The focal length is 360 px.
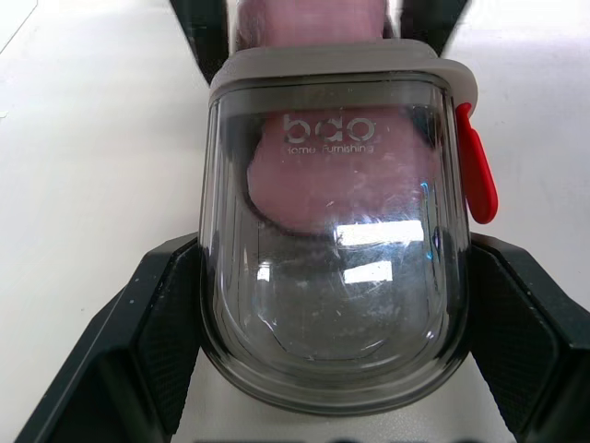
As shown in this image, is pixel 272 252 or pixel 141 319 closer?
pixel 141 319

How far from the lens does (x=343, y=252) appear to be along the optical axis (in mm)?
80

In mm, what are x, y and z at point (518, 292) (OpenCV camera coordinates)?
(41, 13, 66)

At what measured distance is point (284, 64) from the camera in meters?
0.086

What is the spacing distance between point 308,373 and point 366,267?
26 millimetres

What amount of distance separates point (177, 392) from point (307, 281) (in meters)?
0.035

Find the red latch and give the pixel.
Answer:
(477, 180)

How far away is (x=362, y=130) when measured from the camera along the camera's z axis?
0.282 feet

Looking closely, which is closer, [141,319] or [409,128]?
[141,319]

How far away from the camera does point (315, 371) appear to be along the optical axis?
7.6 centimetres

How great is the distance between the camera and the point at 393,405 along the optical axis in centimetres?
7.7

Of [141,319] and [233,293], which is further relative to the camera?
[233,293]

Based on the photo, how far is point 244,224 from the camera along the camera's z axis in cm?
8.5

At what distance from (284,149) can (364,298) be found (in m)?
0.039

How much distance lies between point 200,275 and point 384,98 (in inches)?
2.41

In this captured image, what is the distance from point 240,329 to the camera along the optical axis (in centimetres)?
7.9

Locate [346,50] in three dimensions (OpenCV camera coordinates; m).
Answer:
(0.012, -0.041, 0.087)

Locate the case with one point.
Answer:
[337, 277]

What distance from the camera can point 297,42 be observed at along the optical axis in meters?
0.099
